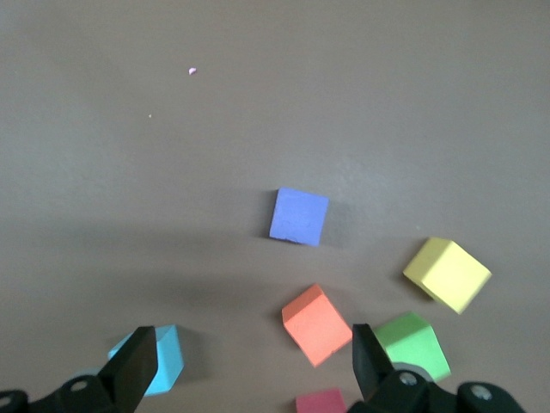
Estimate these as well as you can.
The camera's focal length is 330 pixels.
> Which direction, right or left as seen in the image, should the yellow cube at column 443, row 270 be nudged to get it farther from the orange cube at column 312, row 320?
Right
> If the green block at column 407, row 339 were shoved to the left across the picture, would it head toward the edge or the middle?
The middle
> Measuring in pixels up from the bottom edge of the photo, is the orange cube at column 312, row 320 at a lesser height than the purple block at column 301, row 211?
Yes
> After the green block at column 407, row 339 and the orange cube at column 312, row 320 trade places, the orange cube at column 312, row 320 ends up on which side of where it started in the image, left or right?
Right
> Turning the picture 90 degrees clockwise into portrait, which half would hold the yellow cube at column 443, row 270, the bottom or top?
Bottom
